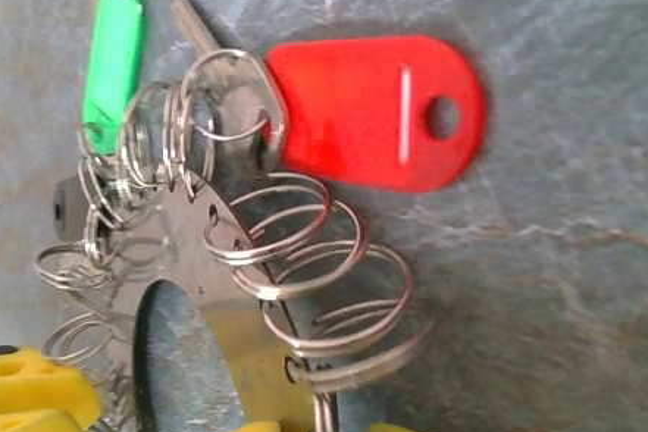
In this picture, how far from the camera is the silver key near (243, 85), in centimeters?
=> 10.9 cm
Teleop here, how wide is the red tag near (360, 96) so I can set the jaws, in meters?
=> 0.022 m
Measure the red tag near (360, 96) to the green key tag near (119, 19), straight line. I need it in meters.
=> 0.090 m
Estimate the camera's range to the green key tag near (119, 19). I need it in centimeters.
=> 14.7 cm
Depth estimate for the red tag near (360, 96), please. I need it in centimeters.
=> 8.8 cm
